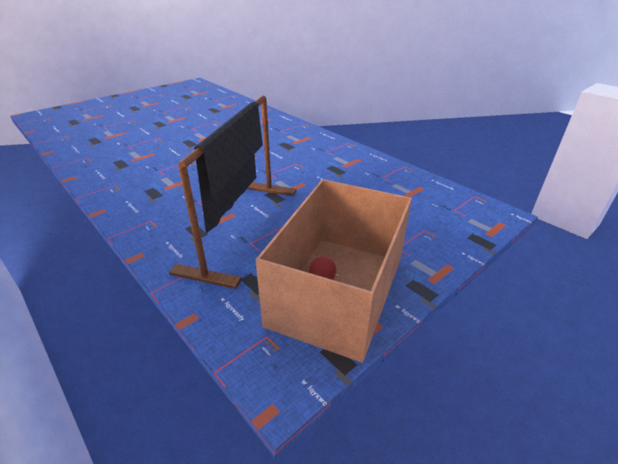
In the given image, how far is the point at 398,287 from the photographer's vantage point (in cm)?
83.1

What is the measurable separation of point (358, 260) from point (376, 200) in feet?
0.495

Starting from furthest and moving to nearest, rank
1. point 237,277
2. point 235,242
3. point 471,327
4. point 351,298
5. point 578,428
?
point 471,327 > point 578,428 > point 235,242 > point 237,277 > point 351,298

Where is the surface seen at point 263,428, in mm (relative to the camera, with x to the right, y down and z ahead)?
(-70, 297, 587)

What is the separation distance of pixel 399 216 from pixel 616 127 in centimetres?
196.9

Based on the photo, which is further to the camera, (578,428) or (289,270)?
(578,428)

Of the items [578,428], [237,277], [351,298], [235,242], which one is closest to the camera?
[351,298]

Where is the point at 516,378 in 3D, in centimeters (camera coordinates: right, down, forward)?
(86.8, 61.3, 162.1)

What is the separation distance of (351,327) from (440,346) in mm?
1280

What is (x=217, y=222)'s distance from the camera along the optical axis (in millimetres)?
886

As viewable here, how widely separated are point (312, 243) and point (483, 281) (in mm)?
1534

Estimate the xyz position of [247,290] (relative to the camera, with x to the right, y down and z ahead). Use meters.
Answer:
(-0.130, 0.124, 0.821)

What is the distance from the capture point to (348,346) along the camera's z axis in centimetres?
67.0

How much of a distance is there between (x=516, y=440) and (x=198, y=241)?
1.385 m

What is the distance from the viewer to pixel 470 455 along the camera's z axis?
54.16 inches

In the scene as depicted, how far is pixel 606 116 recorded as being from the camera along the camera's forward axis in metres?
2.079

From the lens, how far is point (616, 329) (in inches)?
72.21

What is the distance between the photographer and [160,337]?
1.781 m

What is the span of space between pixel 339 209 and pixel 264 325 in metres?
0.314

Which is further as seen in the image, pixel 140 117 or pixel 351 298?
pixel 140 117

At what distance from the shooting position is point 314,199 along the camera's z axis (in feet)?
2.744

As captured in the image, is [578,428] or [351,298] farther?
[578,428]

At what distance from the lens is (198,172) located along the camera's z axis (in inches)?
30.35
